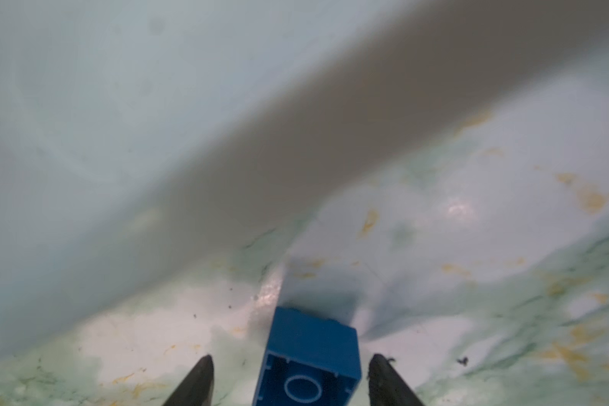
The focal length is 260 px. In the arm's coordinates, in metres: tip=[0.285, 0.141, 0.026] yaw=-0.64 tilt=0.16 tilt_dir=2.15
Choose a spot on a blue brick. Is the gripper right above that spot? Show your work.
Blue brick: pixel (308, 369)
Going straight down, the gripper lands at: (285, 369)
Offset right in the image ≈ 0.008 m
Offset up in the image ≈ 0.005 m
Image right, in the arm's axes = (cos(yaw), sin(yaw)) = (cos(-0.64), sin(-0.64)) = (0.802, -0.597)
Image up, in the arm's axes = (-sin(yaw), cos(yaw)) = (0.597, 0.802)
Move = offset right * image right + offset up * image up = 0.008 * (0.802, -0.597) + 0.005 * (0.597, 0.802) = (0.009, -0.001) m
New position = tip + move = (0.285, 0.141) + (0.009, -0.001) = (0.294, 0.140) m
Length of the move = sqrt(0.009^2 + (-0.001)^2) = 0.009 m
Lined up (within 0.02 m)? 0.009 < 0.02, so yes
